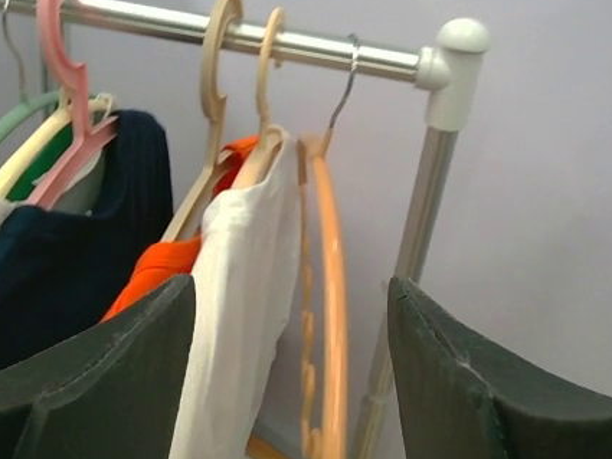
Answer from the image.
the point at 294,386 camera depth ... 0.728 meters
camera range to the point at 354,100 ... 0.568 meters
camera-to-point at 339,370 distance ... 0.275 meters
